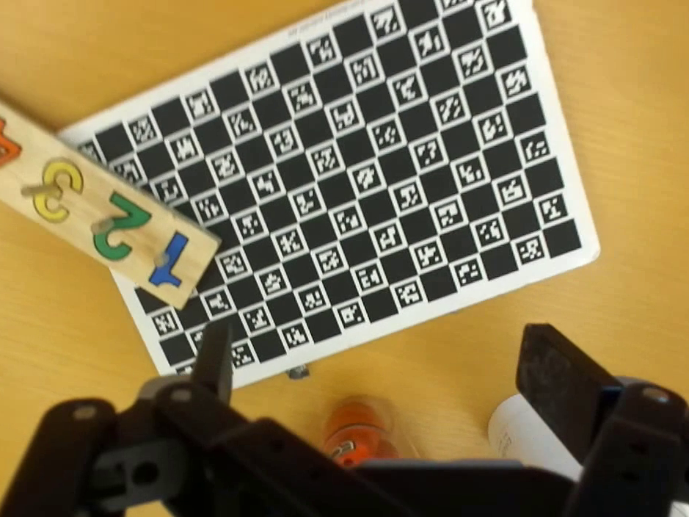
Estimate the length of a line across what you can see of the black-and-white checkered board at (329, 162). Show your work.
True span ≈ 20.0 cm
Opposite edges: (283, 32), (390, 332)
Apparent span = √((390 − 283)² + (332 − 32)²) = 319 px
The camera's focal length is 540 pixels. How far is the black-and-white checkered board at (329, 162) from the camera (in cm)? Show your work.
Distance from the camera = focal length × true span ÷ apparent span = 540 × 20.0 ÷ 319 = 33.9 cm
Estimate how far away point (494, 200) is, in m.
0.334
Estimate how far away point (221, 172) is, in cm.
34.2
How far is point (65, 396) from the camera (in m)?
0.407
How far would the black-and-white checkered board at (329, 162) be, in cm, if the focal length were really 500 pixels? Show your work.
Distance from the camera = focal length × true span ÷ apparent span = 500 × 20.0 ÷ 319 = 31.3 cm
